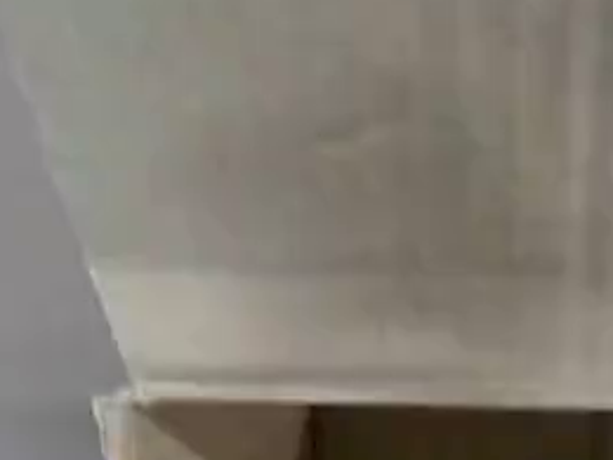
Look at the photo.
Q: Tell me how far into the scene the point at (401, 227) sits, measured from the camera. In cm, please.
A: 15.6 cm.
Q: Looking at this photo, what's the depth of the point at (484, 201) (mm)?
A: 150 mm.
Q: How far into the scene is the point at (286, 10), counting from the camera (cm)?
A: 13.5 cm.
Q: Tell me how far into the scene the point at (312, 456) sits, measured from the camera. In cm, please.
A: 37.4 cm.
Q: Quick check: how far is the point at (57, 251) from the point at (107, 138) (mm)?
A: 263 mm.
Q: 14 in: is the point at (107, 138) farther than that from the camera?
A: No.
